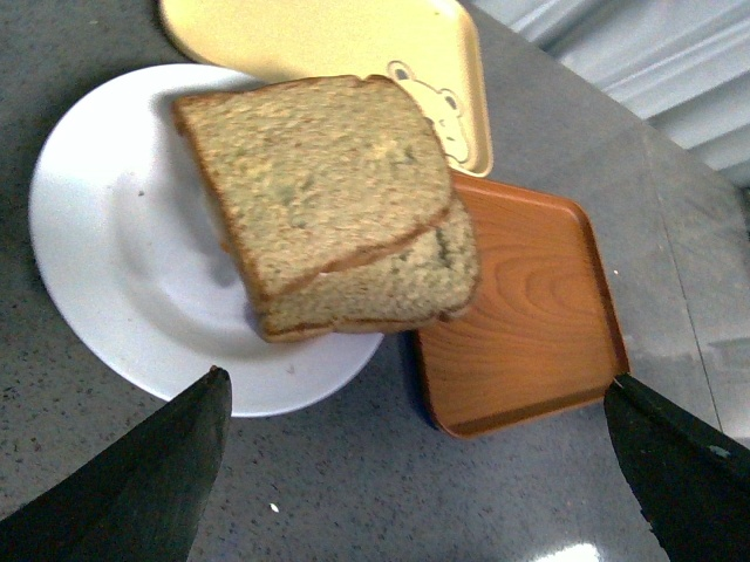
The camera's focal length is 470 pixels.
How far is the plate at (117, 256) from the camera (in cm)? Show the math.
Real size ≈ 17.9 cm
Opposite edges: (102, 84), (265, 416)
Size in pixels = √((265 − 102)² + (416 − 84)²) = 370 px
Depth = focal length × real size / size in pixels = 470 × 17.9 / 370 = 22.7 cm
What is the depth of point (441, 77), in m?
0.463
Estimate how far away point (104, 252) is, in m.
0.215
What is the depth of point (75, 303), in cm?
19.3
